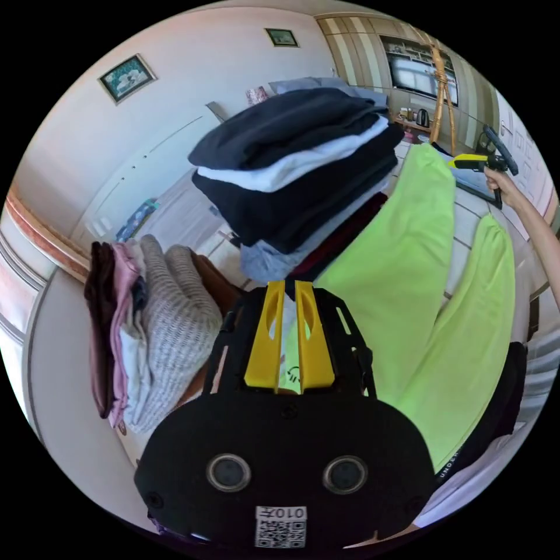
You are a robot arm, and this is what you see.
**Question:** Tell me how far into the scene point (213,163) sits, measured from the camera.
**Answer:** Maybe 200 millimeters.

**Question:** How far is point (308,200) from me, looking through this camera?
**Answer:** It's roughly 206 millimeters from the lens.

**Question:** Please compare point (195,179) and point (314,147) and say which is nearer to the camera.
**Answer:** Pretty sure it's point (314,147).

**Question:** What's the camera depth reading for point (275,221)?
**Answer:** The camera is 207 millimeters from point (275,221).

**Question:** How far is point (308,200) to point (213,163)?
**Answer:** The distance is about 161 millimeters.

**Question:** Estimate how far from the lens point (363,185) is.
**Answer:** Looks like 242 millimeters.

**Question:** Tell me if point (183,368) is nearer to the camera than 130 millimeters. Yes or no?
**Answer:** No

